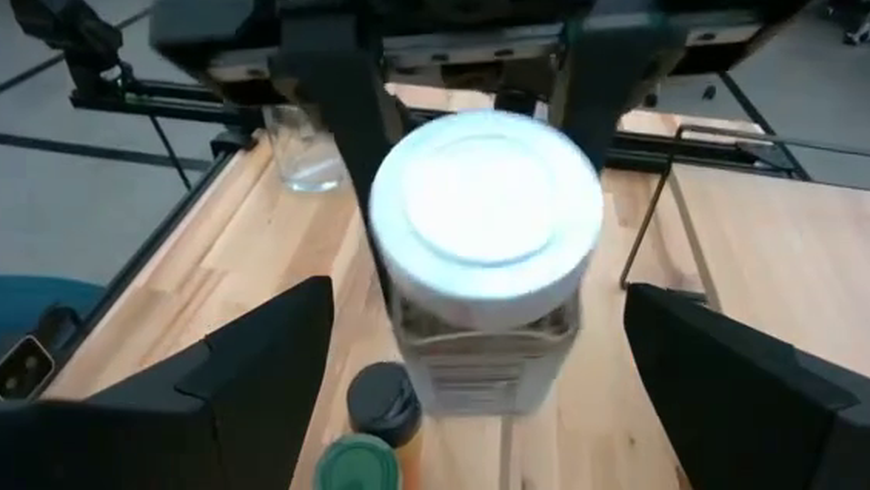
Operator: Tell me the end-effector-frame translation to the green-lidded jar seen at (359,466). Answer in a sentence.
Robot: You'd move 5.0 cm to the left, 15.8 cm down and 10.2 cm forward.
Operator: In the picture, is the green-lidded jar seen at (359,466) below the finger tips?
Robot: Yes.
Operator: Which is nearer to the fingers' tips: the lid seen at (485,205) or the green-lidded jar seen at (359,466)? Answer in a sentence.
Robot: The lid, it's closer.
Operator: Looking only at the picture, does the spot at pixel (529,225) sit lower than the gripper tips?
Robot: No.
